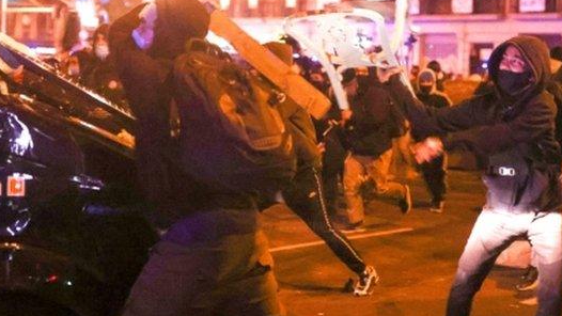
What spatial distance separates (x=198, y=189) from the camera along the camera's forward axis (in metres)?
3.73

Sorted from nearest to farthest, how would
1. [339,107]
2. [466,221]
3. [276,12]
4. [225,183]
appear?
[225,183] < [339,107] < [466,221] < [276,12]

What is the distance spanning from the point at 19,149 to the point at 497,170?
257 cm

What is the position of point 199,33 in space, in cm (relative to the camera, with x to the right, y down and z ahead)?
(-30, -45, 390)

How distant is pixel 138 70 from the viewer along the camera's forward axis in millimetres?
3817

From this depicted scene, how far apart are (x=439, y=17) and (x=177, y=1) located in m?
37.1

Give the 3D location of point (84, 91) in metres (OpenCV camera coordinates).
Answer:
(-0.93, -0.32, 5.14)

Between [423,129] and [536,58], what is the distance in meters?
0.70

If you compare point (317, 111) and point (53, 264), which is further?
point (317, 111)

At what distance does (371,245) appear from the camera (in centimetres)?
1006

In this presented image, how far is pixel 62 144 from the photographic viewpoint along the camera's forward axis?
3972 millimetres

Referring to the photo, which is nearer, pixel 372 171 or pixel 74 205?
pixel 74 205

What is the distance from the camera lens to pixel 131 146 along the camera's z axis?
14.0 feet

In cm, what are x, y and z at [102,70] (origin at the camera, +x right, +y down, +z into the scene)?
(-171, -84, 1034)

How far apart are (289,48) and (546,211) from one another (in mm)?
2347

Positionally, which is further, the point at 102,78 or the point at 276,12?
the point at 276,12

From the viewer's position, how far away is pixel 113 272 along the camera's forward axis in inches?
160

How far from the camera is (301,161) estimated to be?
640cm

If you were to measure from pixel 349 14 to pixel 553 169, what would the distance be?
3185mm

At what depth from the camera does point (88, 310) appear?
3987mm

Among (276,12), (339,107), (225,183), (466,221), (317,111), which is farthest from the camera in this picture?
(276,12)

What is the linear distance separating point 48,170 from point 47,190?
7 centimetres

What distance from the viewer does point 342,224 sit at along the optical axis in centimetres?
1111
